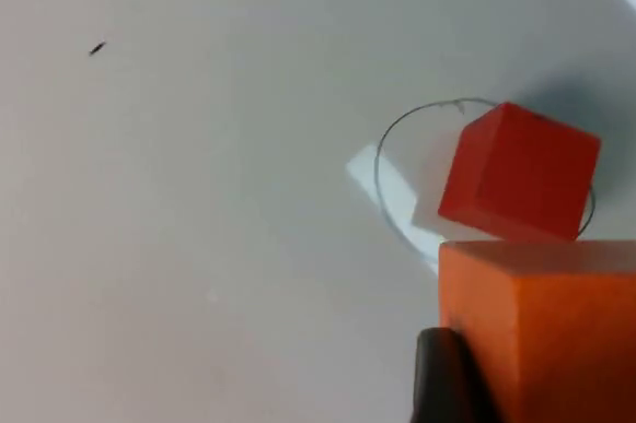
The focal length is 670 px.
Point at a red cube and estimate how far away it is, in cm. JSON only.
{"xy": [520, 175], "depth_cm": 29.4}
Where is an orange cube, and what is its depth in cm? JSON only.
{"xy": [579, 338], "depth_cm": 9.0}
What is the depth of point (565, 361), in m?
0.090
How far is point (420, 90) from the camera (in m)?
0.355
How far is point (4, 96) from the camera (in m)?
0.319
